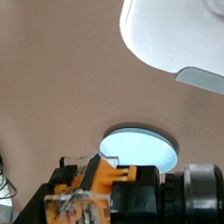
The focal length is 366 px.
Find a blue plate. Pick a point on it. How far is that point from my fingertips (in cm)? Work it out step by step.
Where the fingertips would meet: pixel (138, 196), depth ≈ 16.4 cm
Blue plate: pixel (138, 144), depth ≈ 84.4 cm
Ahead = object depth − fingertip depth = 84.4 − 16.4 = 68.0 cm
Right of the fingertips ≈ -4.3 cm
Down from the fingertips ≈ 12.8 cm
Straight-line distance = √(ahead² + right² + down²) = √(68.0² + (-4.3)² + 12.8²) = 69.3 cm
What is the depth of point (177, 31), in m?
0.41
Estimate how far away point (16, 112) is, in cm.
83.0
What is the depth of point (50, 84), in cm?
74.4
